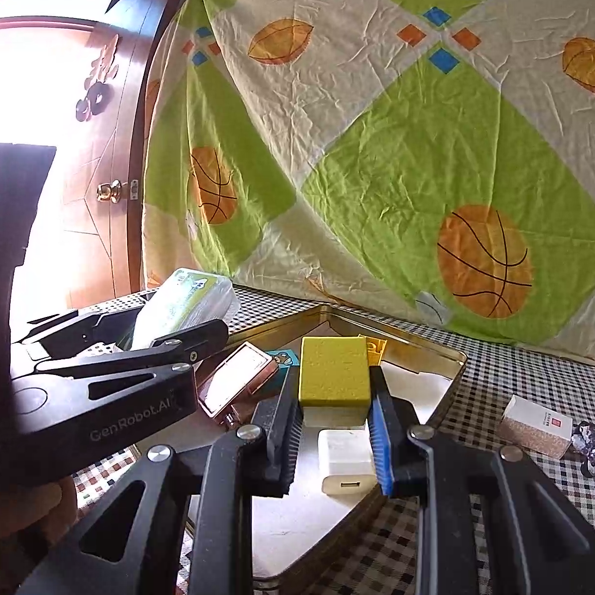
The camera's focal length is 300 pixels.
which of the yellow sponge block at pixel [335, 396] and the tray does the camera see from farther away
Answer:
tray
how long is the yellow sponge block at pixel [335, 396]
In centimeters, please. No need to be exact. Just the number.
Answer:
3
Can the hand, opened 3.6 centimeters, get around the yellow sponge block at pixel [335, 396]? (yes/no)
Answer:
Yes.
